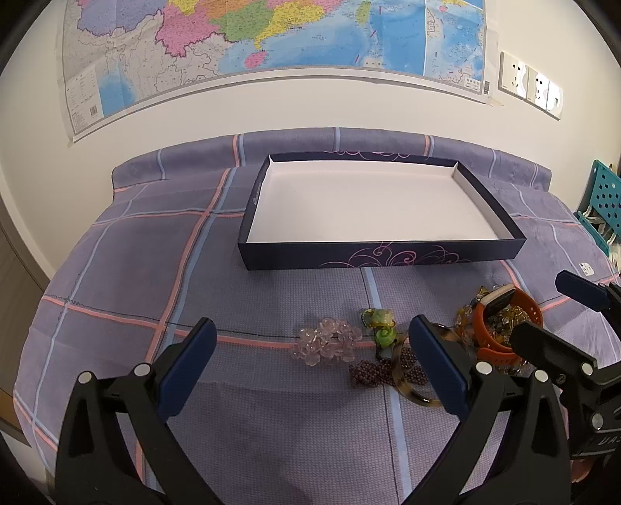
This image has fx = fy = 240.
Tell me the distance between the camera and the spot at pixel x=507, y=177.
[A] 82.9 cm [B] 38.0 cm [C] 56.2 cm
B
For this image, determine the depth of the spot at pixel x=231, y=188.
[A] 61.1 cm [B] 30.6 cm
B
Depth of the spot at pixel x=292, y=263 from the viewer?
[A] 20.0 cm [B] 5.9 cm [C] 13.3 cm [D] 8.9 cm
A
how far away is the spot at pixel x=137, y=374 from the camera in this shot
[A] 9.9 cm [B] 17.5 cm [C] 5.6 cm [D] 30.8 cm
C
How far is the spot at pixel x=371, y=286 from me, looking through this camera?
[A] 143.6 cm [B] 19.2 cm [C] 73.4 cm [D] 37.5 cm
B
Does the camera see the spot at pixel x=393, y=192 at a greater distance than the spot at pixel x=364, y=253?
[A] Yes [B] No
A
